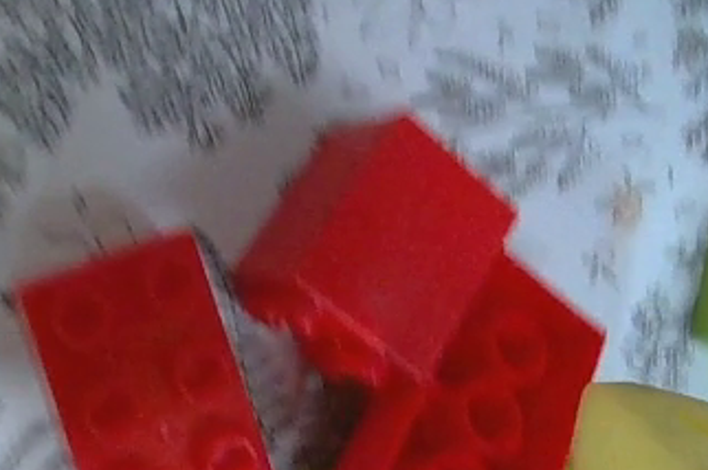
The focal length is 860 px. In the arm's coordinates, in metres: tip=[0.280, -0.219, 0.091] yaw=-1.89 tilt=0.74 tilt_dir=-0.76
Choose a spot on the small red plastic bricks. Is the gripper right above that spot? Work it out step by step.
Small red plastic bricks: pixel (377, 253)
Where the gripper would land: (128, 391)
Gap right in the picture: about 0.041 m
Gap up in the picture: about 0.023 m
Picture right, in the arm's axes = (cos(yaw), sin(yaw)) = (cos(-1.89), sin(-1.89)) = (-0.314, -0.949)
Picture up, in the arm's axes = (-sin(yaw), cos(yaw)) = (0.949, -0.314)
Move = gap right * picture right + gap up * picture up = 0.041 * (-0.314, -0.949) + 0.023 * (0.949, -0.314) = (0.009, -0.046) m
New position = tip + move = (0.280, -0.219) + (0.009, -0.046) = (0.289, -0.265) m
Distance to move = sqrt(0.009^2 + (-0.046)^2) = 0.047 m
Lined up (within 0.02 m)? 0.047 >= 0.02, so no
